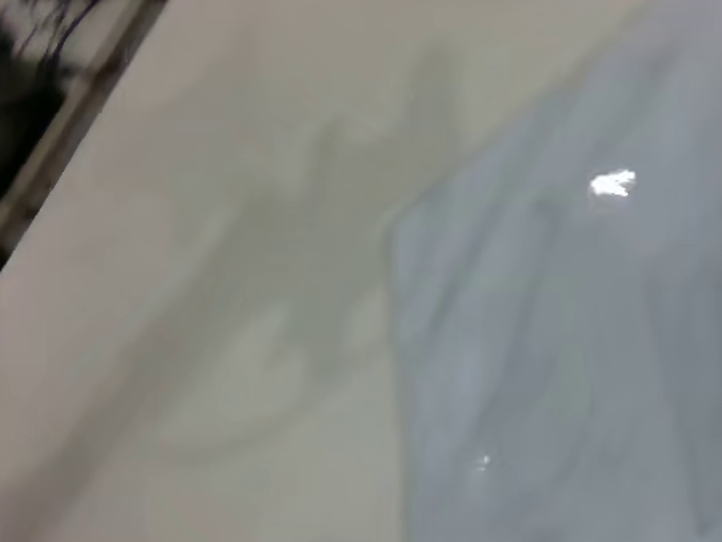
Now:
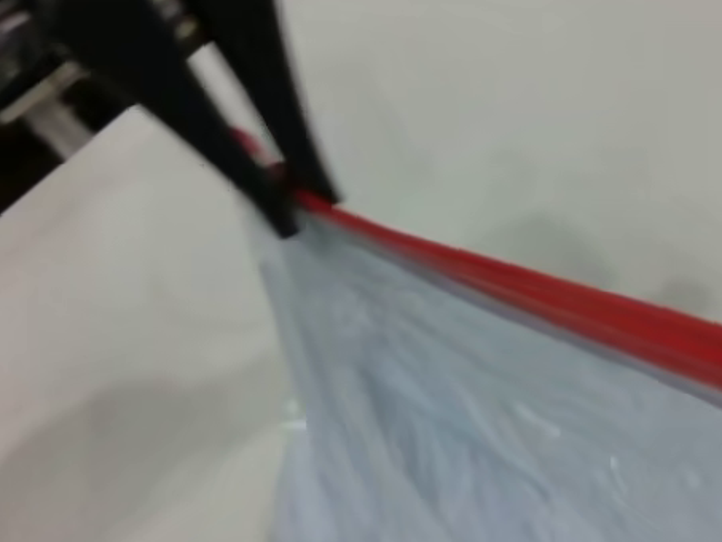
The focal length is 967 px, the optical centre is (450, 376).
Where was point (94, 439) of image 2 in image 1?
[81, 491]
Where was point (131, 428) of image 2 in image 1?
[110, 469]
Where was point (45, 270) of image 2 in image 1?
[23, 344]
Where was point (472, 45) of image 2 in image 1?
out of view
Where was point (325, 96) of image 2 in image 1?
[236, 81]
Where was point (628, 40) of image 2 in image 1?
out of view
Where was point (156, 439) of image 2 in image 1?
[133, 472]
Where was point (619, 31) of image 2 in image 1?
out of view
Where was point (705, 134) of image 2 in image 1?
out of view
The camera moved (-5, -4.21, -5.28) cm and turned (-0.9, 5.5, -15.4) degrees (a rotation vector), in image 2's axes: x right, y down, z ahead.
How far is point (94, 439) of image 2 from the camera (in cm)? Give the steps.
In image 1: (81, 491)
Lens distortion: small
Without the rotation = (81, 491) rotated by (0.9, -5.5, 15.4) degrees = (-45, 361)
Shift in x = -45 − 94 = -139 px
Pixels from centre = -45 − 450 = -495 px
Depth = (focal length × move right − pixels from centre × move ahead) / shift = (967 × (-5) − (-495) × (-5.28)) / (-139) = (-4835 − 2613.6) / (-139) = -7448.6 / (-139) = 53.6 cm
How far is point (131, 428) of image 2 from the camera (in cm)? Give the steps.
In image 1: (110, 469)
Lens distortion: small
Without the rotation = (110, 469) rotated by (0.9, -5.5, 15.4) degrees = (-8, 347)
Shift in x = -8 − 131 = -139 px
Pixels from centre = -8 − 450 = -458 px
Depth = (focal length × move right − pixels from centre × move ahead) / shift = (967 × (-5) − (-458) × (-5.28)) / (-139) = (-4835 − 2418.24) / (-139) = -7253.24 / (-139) = 52.2 cm
